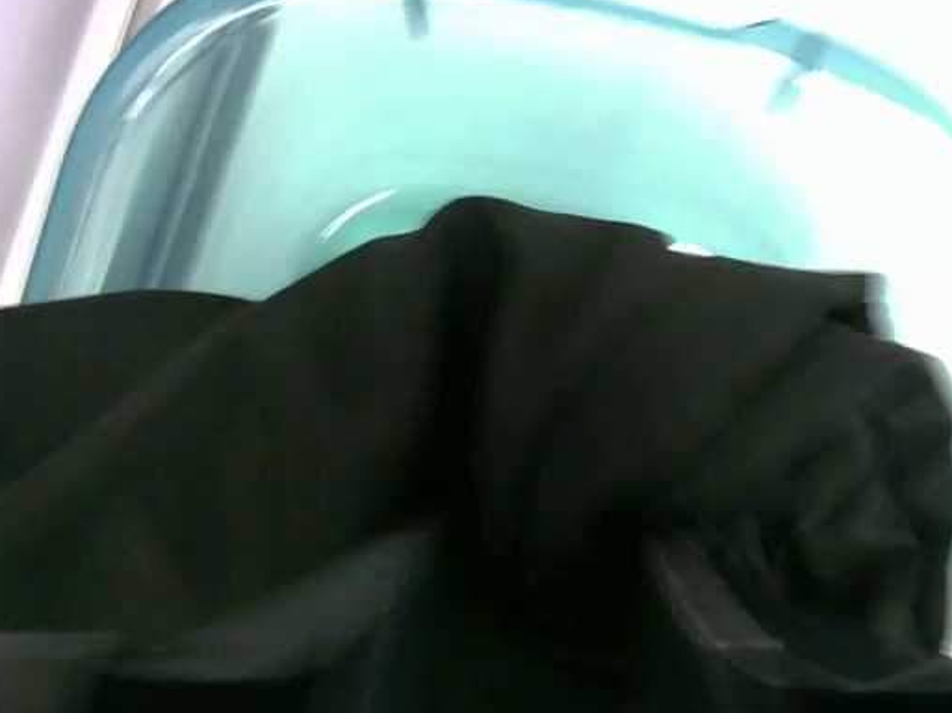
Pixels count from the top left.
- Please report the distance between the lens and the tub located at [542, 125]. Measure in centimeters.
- 23.6 cm
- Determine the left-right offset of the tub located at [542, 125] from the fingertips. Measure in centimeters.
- 0.1 cm to the right
